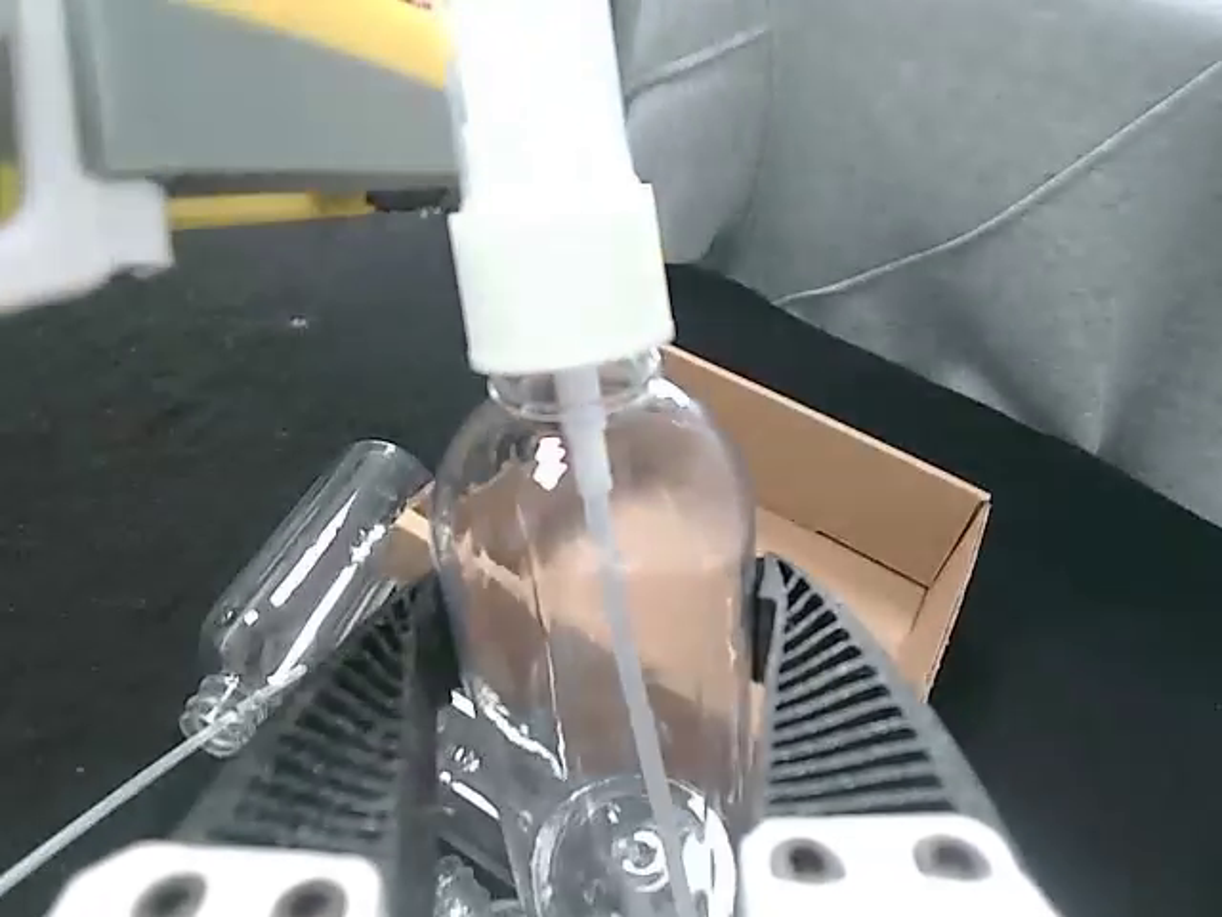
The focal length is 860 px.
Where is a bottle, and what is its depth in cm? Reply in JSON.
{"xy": [319, 574], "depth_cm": 26.6}
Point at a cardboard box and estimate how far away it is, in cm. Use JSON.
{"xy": [884, 530], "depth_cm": 35.9}
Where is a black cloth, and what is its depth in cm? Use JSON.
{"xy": [176, 402], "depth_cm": 36.5}
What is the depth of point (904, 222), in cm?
43.6
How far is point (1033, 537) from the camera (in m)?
0.390
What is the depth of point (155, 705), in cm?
25.9
